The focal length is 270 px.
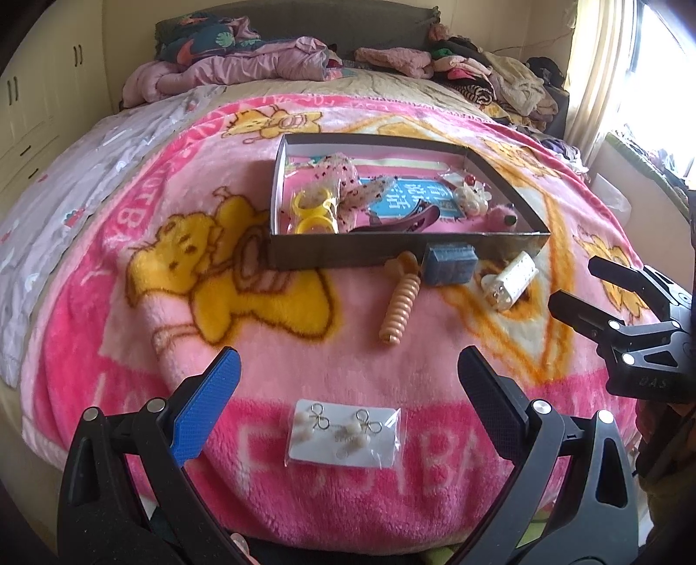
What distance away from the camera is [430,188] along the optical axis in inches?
12.91

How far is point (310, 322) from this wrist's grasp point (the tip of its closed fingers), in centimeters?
7.3

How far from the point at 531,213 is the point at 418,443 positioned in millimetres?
293

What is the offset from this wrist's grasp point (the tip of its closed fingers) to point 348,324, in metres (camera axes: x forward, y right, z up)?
(0.070, 0.001, -0.001)

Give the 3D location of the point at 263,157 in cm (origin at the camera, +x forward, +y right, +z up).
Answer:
(35.7, -12.5, 17.9)

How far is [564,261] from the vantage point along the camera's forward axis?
266 millimetres

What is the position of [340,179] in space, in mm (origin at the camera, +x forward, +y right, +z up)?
(261, -7, 100)

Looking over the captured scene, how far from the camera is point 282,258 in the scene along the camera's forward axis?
0.213 m

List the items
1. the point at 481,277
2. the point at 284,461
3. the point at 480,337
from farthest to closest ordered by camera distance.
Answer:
the point at 481,277 > the point at 480,337 > the point at 284,461

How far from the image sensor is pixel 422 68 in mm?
1289

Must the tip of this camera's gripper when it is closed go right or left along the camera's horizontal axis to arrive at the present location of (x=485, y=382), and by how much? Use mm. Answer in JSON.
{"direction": "right", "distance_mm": 51}

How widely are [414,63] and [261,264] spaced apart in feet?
5.528

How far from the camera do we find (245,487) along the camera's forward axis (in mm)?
119

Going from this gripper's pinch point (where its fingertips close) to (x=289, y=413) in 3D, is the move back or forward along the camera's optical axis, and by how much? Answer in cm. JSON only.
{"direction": "forward", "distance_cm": 2.4}

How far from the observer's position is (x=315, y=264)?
223 mm

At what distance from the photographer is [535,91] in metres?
1.111

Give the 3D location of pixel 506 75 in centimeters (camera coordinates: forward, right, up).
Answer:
(114.2, 104.7, 132.6)

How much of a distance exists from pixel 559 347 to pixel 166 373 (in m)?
0.337

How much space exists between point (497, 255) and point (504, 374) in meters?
0.128

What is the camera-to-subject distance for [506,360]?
19.1cm

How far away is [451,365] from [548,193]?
45.1cm

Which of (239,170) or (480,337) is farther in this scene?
(239,170)

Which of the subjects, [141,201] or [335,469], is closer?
[335,469]

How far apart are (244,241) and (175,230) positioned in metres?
0.098

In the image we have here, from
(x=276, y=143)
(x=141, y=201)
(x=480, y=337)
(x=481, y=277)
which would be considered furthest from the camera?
(x=276, y=143)

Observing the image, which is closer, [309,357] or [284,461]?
[284,461]

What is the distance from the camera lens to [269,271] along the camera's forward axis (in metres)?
0.221
